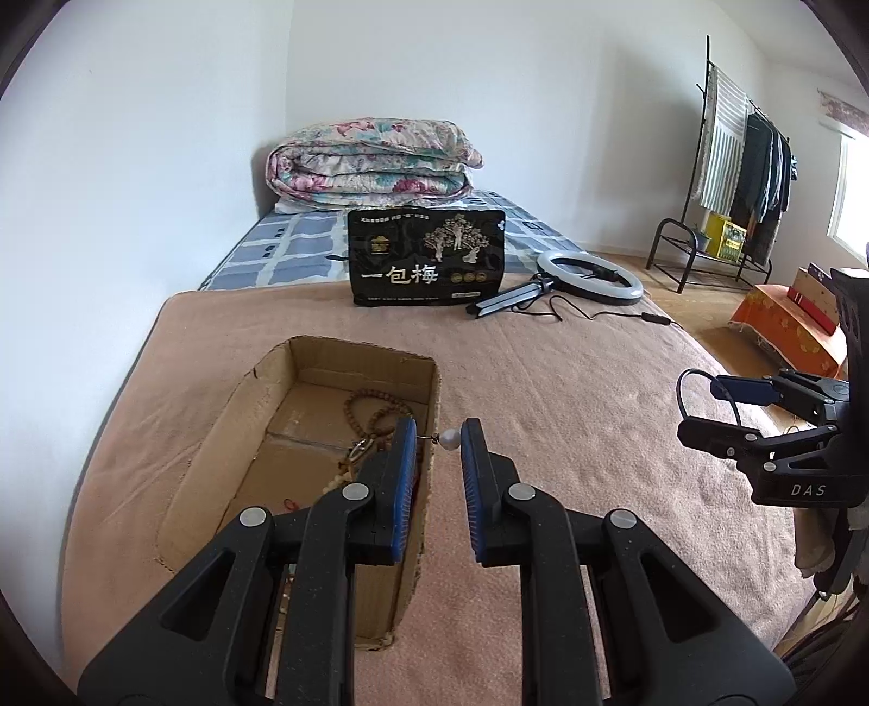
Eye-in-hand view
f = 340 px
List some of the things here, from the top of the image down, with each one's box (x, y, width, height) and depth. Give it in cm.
1. folded floral quilt: [266, 118, 217, 91], 98.7 cm
2. black snack bag: [348, 207, 158, 99], 48.5 cm
3. white ring light: [537, 251, 107, 54], 59.1 cm
4. cardboard box: [158, 336, 281, 312], 29.2 cm

